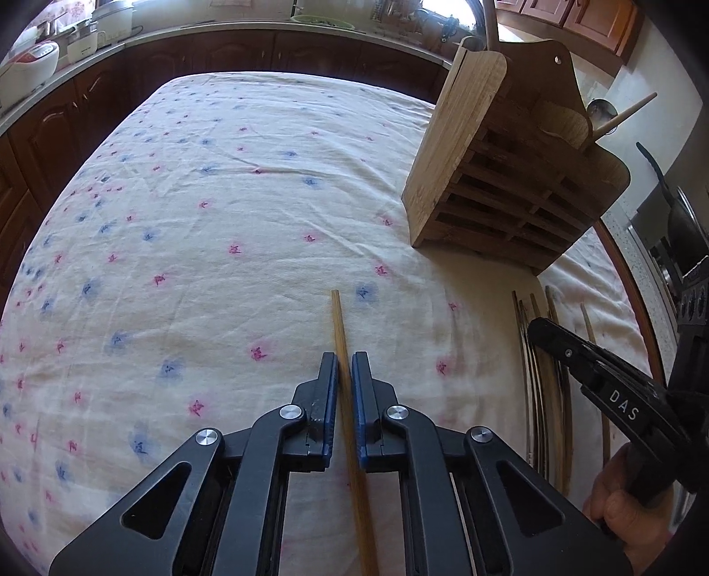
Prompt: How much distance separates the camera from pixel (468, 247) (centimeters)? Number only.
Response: 18.3

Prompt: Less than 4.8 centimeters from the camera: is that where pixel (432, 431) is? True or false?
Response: False.

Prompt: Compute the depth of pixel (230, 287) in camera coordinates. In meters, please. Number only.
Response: 0.134

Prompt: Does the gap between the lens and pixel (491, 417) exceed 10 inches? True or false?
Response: False.

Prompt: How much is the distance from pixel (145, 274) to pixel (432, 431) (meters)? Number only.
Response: 0.155

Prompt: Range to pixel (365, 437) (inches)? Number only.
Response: 2.7

